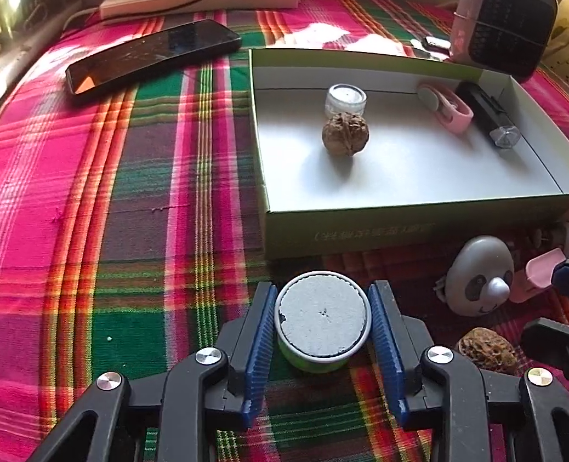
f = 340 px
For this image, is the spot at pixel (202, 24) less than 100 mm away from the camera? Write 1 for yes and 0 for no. 0
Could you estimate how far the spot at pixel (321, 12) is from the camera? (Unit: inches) I'd say 14.2 in.
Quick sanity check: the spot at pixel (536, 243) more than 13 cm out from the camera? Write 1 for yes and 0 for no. 1
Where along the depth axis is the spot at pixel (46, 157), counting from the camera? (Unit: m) Roughly 0.190 m from the viewpoint.
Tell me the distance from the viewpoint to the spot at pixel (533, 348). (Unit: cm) About 9.8 cm.
